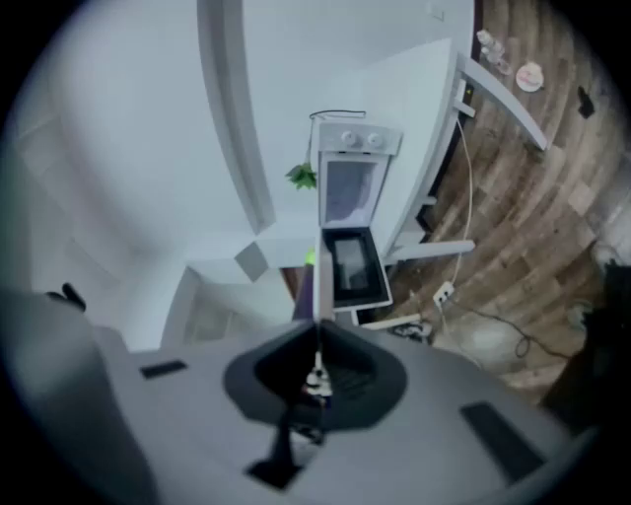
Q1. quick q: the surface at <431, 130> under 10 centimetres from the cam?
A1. no

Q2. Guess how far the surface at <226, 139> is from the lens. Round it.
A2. 60 centimetres

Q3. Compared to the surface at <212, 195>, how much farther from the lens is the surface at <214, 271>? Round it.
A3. 34 centimetres

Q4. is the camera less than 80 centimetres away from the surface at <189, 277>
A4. no

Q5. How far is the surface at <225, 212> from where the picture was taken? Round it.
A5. 86 centimetres

